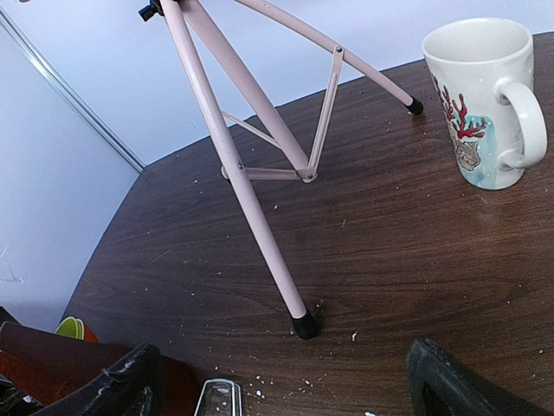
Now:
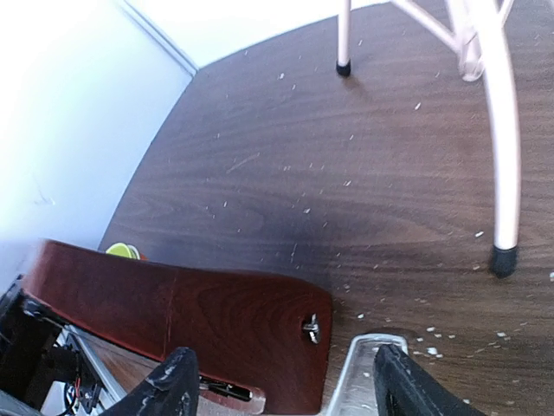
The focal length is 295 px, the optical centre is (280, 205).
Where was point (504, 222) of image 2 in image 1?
[286, 299]
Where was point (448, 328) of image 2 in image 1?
[270, 376]
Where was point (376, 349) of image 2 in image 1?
[222, 390]
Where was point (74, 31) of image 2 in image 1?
[38, 132]
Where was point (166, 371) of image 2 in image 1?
on the gripper
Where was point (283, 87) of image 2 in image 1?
[194, 192]
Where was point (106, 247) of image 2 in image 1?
[62, 319]
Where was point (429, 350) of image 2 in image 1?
[257, 392]
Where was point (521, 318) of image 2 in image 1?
[324, 370]
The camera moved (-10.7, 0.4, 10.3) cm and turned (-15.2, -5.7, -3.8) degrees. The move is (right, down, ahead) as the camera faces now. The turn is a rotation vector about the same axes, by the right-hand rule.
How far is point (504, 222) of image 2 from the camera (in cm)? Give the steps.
Match in image 1: (286, 299)
Lens distortion: too large to triangulate
Depth: about 14.0 cm
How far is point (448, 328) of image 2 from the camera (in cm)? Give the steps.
Match in image 1: (270, 376)
Lens distortion: too large to triangulate
Depth: about 16.7 cm
